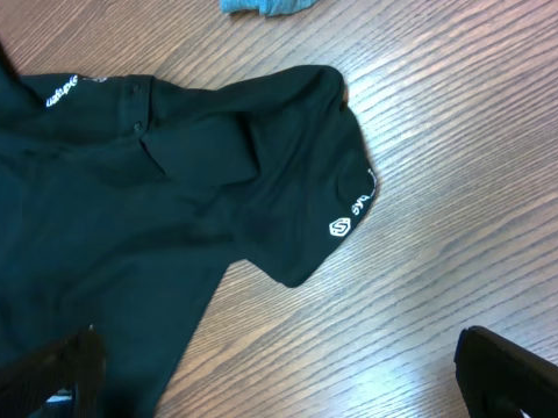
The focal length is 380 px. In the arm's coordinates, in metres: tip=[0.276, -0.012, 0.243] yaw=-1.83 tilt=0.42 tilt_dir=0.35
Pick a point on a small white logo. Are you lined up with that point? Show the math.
Small white logo: pixel (341, 225)
Where the gripper would land: (348, 225)
Offset right in the picture ≈ -0.006 m
Offset up in the picture ≈ -0.001 m
Picture right, in the arm's axes = (cos(yaw), sin(yaw)) = (cos(-1.83), sin(-1.83)) = (-0.256, -0.967)
Picture up, in the arm's axes = (-sin(yaw), cos(yaw)) = (0.967, -0.256)
Move = offset right × picture right + offset up × picture up = -0.006 × (-0.256, -0.967) + (-0.001) × (0.967, -0.256) = (0.001, 0.006) m
Target = tip + move = (0.276, -0.012) + (0.001, 0.006) = (0.277, -0.006) m
Length of the move = √(0.001² + 0.006²) = 0.006 m
Lined up (within 0.02 m)? 0.006 < 0.02, so yes
